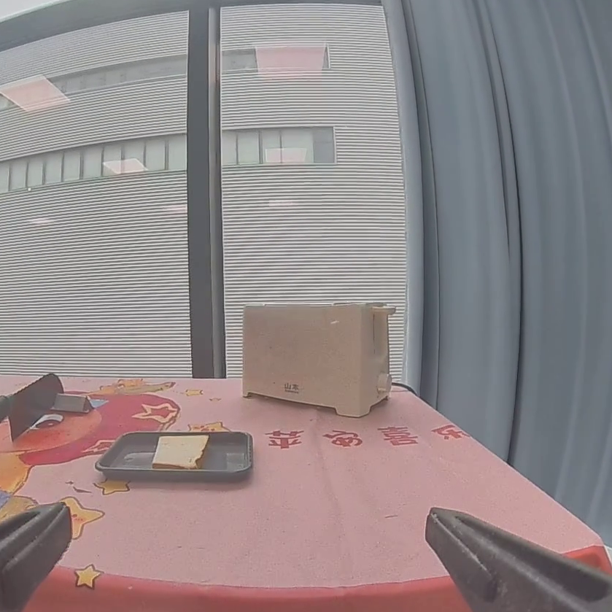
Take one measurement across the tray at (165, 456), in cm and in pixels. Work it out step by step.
Actual span ≈ 16.3 cm
Endpoints: (101, 456), (252, 456)
Span in pixels = 252 - 101 = 151 px
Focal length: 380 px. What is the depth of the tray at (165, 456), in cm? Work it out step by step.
Distance = focal length · actual span / span in pixels = 380 · 16.3 / 151 = 41.0 cm
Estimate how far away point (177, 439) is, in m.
0.425
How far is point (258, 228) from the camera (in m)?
1.115
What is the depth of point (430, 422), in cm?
48.3
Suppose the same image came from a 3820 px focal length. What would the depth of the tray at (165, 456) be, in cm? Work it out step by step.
Distance = focal length · actual span / span in pixels = 3820 · 16.3 / 151 = 412.4 cm
